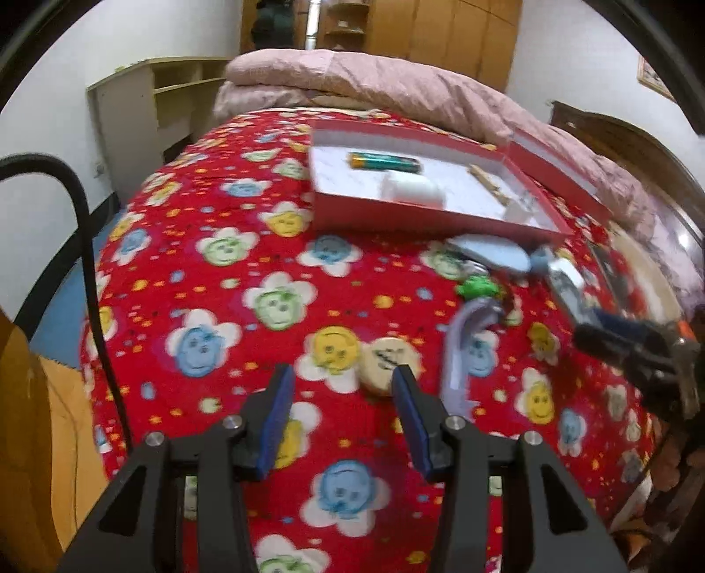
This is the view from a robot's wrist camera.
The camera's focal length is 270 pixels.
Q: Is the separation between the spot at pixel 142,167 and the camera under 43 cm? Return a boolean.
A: False
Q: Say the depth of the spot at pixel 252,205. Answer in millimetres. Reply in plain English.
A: The camera sees the spot at pixel 252,205 at a depth of 196 mm.
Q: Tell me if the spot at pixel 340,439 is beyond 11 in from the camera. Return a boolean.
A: False
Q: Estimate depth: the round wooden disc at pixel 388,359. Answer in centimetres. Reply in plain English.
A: The distance between the lens and the round wooden disc at pixel 388,359 is 13.2 cm.
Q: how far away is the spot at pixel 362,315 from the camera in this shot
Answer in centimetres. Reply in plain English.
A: The estimated depth of the spot at pixel 362,315 from the camera is 15.8 cm.
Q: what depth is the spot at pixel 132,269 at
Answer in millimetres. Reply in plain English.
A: Relative to the camera, the spot at pixel 132,269 sits at a depth of 148 mm.
